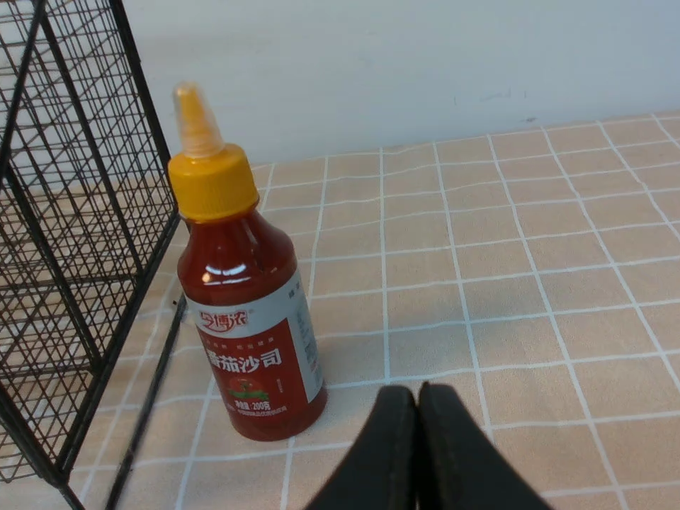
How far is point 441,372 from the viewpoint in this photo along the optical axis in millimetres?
339

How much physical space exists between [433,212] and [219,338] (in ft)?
0.798

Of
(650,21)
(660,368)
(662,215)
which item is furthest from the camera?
(650,21)

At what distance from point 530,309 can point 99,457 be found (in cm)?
24.4

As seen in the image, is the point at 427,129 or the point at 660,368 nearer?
the point at 660,368

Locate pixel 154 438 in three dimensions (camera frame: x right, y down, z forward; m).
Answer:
(-0.094, 0.094, 0.337)

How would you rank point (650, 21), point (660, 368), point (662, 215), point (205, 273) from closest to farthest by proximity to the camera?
point (205, 273)
point (660, 368)
point (662, 215)
point (650, 21)

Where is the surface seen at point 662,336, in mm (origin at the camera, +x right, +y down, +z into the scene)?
(173, 43, 332)

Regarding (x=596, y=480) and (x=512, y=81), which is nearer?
(x=596, y=480)

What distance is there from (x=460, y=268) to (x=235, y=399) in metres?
0.178

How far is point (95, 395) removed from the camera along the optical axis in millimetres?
291

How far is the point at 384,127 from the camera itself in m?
0.587

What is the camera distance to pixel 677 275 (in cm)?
37.0

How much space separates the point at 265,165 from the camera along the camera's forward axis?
1.952ft

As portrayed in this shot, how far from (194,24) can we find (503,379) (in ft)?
1.261

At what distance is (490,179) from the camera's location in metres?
0.507

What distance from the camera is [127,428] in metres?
0.344

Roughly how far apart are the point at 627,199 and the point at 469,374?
0.207 m

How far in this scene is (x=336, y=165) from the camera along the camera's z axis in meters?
0.575

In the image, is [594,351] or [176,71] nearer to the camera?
[594,351]

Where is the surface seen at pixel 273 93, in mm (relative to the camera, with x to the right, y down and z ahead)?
(-57, -141, 570)

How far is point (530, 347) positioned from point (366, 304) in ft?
0.346

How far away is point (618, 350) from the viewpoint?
1.078ft
